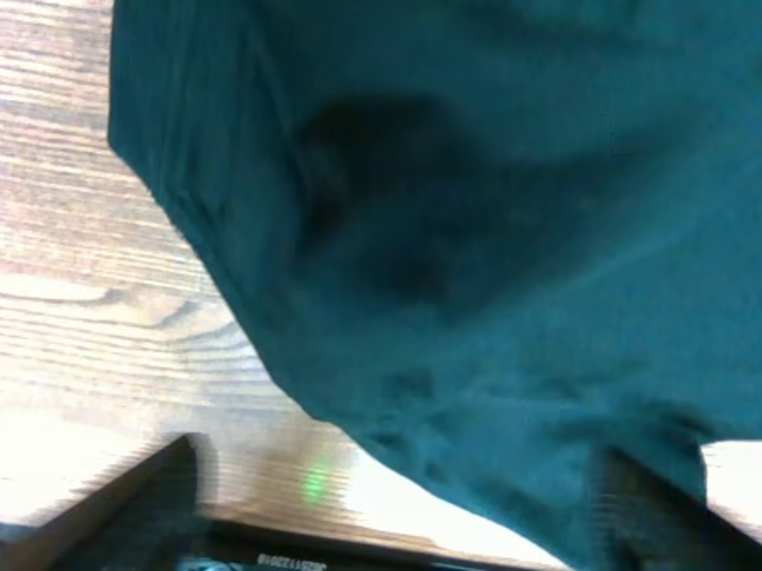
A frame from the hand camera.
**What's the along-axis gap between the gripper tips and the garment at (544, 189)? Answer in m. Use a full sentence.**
Along the gripper's pointing direction, the garment at (544, 189) lies ahead of the fingertips by 0.121 m.

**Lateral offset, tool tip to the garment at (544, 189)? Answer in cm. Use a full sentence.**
Compared with the fingertips, the garment at (544, 189) sits off to the side by 5.2 cm right.

